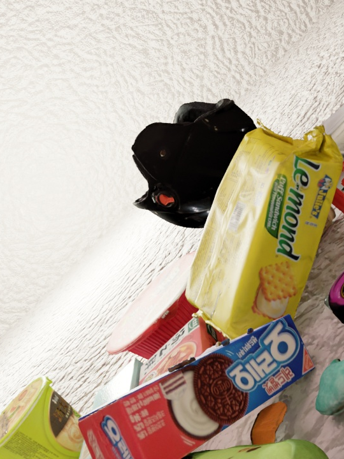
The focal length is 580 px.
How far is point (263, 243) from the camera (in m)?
0.59
